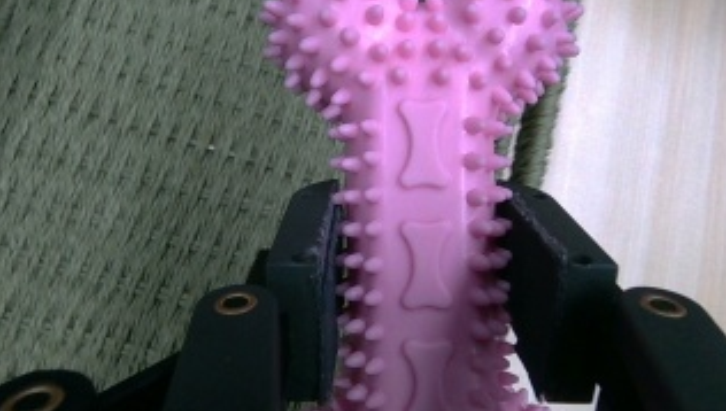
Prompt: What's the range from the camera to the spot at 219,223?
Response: 25.0 cm

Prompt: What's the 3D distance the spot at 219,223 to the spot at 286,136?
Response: 5.5 cm

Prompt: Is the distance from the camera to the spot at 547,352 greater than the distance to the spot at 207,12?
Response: no

